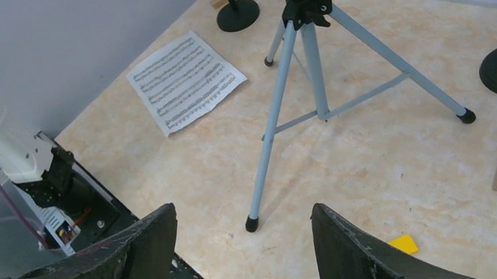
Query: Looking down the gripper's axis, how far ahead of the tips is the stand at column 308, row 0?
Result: roughly 11.4 in
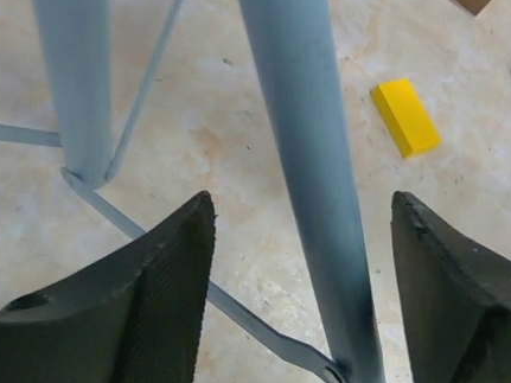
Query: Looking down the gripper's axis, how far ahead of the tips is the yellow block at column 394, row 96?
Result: roughly 6.0 in
